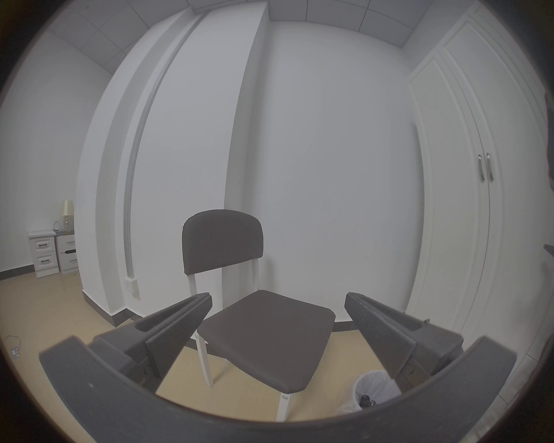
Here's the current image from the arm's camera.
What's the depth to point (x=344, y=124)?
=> That's 82.7 cm.
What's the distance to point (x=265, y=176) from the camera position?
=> Around 86.8 cm.
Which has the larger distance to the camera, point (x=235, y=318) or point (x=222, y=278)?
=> Farther: point (x=222, y=278)
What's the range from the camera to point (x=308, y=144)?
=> The depth is 84.7 cm.
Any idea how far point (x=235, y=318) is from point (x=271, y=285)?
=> My estimate is 46.8 cm.
